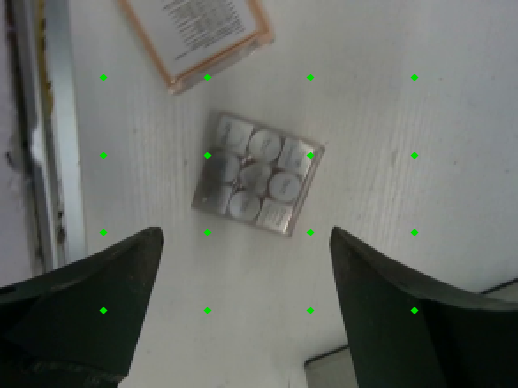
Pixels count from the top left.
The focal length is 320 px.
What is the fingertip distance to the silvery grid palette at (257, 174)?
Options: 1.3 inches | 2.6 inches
2.6 inches
